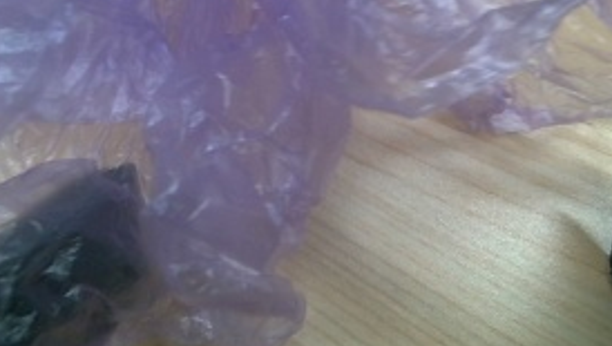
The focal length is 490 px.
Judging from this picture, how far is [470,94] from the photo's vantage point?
0.097 m

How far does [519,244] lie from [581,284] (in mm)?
14

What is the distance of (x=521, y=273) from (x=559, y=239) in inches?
0.44

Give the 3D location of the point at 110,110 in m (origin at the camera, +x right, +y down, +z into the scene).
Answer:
(-0.040, -0.013, 0.102)

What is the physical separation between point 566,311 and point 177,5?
0.341 feet

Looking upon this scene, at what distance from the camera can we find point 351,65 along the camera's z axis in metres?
0.101

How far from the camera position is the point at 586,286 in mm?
93

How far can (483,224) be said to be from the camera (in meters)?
0.099

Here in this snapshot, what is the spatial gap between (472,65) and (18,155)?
0.308 feet

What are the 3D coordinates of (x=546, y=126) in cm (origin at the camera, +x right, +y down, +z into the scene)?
(4.9, -1.0, 9.6)

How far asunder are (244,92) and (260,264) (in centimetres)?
3.5

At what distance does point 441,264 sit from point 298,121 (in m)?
0.040

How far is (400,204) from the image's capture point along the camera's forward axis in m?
0.102

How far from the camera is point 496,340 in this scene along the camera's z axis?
0.089 m

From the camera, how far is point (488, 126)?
98 millimetres

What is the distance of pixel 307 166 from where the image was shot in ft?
0.312

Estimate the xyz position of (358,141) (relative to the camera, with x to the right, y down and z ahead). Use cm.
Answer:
(1.1, -0.7, 10.0)

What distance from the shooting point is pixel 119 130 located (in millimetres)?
100
